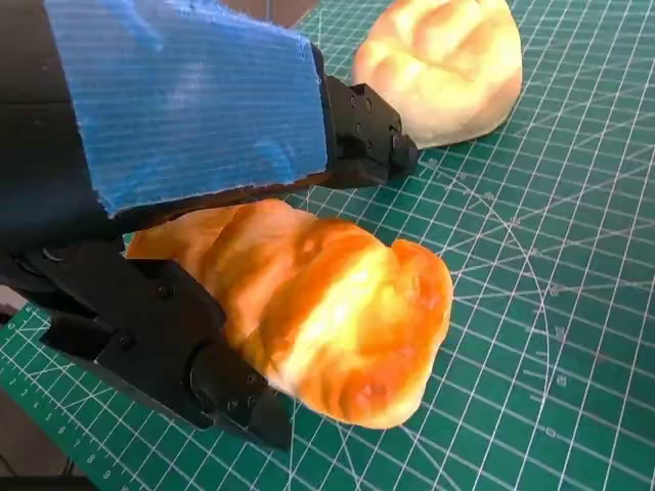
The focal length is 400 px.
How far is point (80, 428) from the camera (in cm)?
15.1
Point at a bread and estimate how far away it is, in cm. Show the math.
Position in the image: (440, 58)
Edges: (353, 74), (521, 74)
Size in pixels = 521 - 353 = 168 px
Real size ≈ 7.0 cm
Distance = focal length * real size / size in pixels = 400 * 7.0 / 168 = 16.7 cm
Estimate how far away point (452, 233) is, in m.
0.16
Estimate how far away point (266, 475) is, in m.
0.13
